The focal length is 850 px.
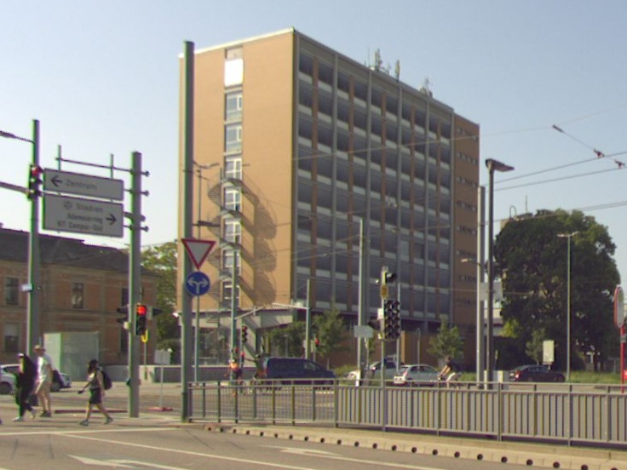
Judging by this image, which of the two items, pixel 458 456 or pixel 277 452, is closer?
pixel 458 456

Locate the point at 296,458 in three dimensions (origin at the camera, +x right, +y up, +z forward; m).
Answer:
(-0.26, -3.45, 13.58)

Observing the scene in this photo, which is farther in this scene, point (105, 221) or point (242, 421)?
point (105, 221)

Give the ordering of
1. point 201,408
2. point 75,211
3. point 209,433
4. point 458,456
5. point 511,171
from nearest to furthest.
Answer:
point 458,456 < point 511,171 < point 209,433 < point 201,408 < point 75,211

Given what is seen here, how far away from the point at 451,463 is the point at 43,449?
6814 mm

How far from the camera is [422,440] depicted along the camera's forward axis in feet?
47.7

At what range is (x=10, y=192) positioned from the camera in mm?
22938

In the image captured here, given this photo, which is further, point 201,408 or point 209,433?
point 201,408

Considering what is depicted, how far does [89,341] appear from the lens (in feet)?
266

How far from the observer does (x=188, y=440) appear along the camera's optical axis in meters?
17.3

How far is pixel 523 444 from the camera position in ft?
42.8

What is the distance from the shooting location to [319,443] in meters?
16.0

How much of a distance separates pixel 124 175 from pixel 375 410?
11.3 meters

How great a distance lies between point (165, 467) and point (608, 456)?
6.21m

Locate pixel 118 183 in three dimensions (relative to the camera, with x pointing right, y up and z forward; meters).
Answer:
(-4.94, 1.24, 24.36)

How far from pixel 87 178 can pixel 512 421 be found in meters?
14.6

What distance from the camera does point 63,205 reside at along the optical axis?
23435 millimetres

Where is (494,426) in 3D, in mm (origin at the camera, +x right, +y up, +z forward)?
(2920, -3013, 13396)

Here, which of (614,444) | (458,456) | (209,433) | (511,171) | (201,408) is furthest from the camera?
(201,408)

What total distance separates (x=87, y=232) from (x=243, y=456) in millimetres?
11564

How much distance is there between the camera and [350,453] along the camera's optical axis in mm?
14448

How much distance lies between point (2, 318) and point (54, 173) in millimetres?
66285

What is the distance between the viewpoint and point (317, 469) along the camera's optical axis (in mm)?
11833
